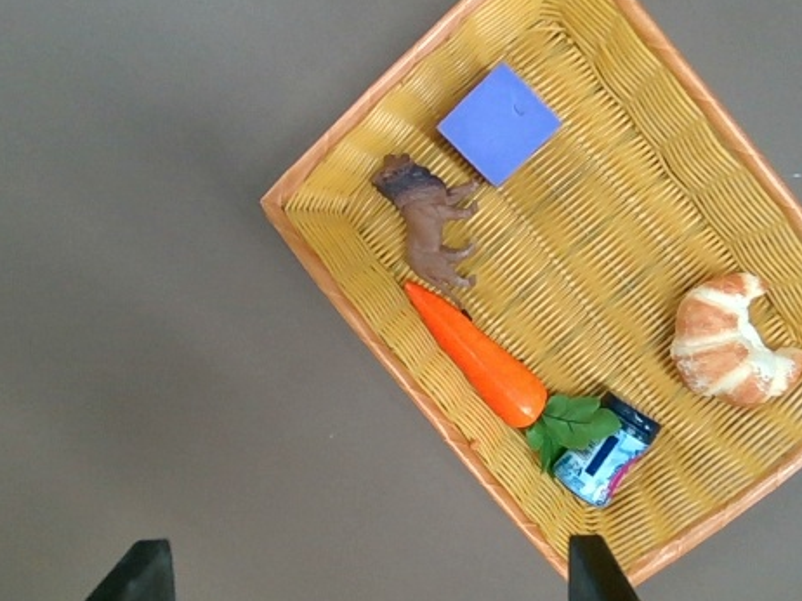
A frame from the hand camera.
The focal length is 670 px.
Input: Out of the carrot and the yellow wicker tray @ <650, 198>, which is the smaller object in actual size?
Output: the carrot
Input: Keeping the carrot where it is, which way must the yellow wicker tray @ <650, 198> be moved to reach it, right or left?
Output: left
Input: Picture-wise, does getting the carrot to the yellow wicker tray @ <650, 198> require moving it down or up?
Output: up
